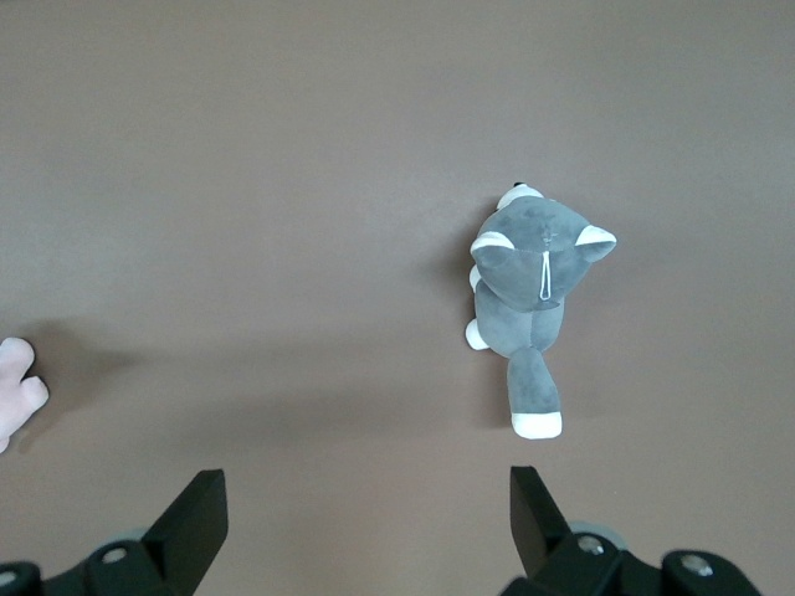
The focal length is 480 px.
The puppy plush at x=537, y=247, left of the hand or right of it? Right.
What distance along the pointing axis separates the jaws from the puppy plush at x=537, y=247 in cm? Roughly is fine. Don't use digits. Thirty centimetres.
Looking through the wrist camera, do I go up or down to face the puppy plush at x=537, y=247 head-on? Up.
